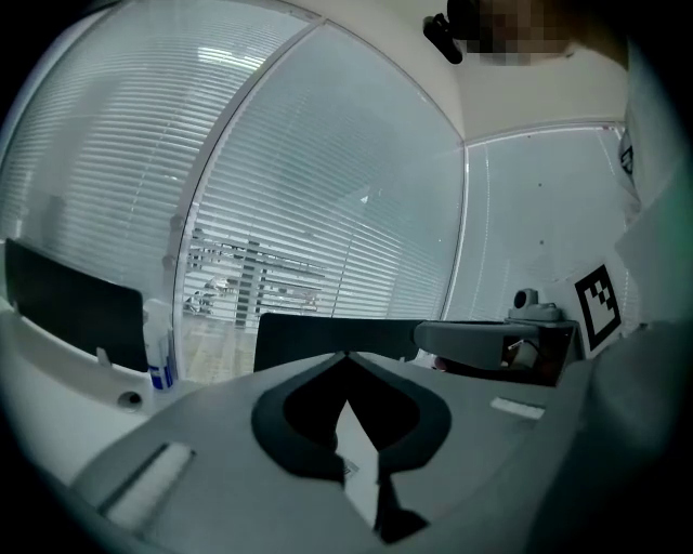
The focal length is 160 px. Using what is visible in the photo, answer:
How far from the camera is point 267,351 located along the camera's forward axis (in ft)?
1.258

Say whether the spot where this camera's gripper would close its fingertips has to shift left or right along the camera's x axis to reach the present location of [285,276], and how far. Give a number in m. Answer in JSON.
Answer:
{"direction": "left", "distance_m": 0.175}

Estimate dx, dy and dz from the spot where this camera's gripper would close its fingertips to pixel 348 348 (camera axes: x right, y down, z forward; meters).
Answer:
(-0.006, 0.192, 0.406)

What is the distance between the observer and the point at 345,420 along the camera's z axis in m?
0.361

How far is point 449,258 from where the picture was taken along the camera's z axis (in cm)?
86.3

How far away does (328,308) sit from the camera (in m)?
0.504

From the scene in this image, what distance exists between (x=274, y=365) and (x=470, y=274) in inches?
41.56

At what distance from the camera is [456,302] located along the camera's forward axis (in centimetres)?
87.6

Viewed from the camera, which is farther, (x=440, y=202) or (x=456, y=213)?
(x=456, y=213)

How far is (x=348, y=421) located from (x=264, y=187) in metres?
0.656

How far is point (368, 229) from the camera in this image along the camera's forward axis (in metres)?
0.539

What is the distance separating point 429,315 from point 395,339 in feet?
1.043

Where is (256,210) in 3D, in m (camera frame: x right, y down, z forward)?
(-0.225, -0.160, 0.357)

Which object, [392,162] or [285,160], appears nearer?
[285,160]

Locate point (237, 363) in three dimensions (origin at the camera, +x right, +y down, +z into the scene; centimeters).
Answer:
(-30.5, 24.4, 37.2)

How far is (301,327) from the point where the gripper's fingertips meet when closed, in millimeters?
349

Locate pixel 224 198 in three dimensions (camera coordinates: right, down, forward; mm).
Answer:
(-290, -182, 312)

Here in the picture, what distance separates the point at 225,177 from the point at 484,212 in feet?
4.050

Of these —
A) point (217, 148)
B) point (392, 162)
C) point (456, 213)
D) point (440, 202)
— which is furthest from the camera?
point (456, 213)

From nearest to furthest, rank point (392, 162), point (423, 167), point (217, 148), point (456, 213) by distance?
point (217, 148)
point (392, 162)
point (423, 167)
point (456, 213)

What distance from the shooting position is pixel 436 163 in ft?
2.289

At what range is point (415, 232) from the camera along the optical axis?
665mm

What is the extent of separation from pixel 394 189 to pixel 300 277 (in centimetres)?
47.6

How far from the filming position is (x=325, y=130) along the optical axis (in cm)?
40.2

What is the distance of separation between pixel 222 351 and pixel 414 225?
80.6cm

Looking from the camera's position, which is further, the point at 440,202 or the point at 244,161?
the point at 440,202

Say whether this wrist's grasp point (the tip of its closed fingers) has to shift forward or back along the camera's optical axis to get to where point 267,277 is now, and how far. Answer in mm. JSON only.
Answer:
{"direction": "forward", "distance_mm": 290}
